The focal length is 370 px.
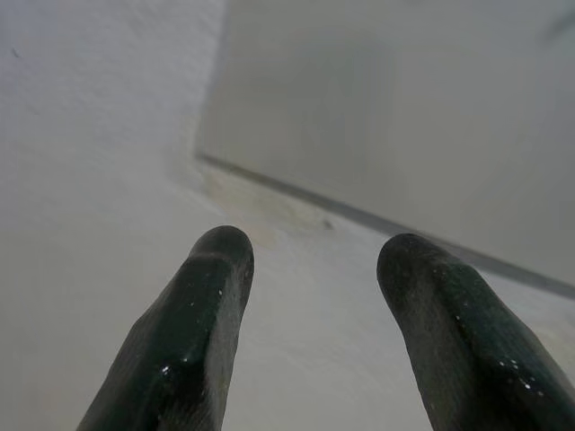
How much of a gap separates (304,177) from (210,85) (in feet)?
0.223

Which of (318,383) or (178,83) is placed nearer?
(178,83)

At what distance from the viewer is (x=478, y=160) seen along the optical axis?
176 mm

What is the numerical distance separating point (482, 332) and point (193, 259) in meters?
0.056

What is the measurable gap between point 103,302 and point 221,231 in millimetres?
229

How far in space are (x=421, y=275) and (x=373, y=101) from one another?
0.381 feet

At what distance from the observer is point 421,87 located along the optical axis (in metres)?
0.166

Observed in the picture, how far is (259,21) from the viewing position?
0.557 feet

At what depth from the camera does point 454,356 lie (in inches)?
2.52

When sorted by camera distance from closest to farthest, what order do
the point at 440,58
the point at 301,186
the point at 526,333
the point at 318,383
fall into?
the point at 526,333 → the point at 440,58 → the point at 301,186 → the point at 318,383

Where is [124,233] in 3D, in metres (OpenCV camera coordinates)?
(-0.112, 0.011, 0.245)

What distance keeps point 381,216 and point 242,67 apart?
10.6 centimetres

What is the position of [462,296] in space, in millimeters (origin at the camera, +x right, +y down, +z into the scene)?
(31, 15, 67)

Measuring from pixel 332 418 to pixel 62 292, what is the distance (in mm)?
232

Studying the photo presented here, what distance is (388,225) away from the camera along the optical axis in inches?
7.97

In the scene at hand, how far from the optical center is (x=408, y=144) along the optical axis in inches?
7.06

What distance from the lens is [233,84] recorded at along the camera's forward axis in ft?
0.609

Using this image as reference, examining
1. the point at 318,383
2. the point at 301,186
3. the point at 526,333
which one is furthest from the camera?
the point at 318,383

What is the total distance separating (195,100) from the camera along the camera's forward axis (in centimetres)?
19.4

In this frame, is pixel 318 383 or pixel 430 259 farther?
pixel 318 383

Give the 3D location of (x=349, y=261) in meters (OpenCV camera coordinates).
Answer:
(0.034, 0.027, 0.219)

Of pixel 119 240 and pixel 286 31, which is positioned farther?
pixel 119 240

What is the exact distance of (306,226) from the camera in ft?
0.703
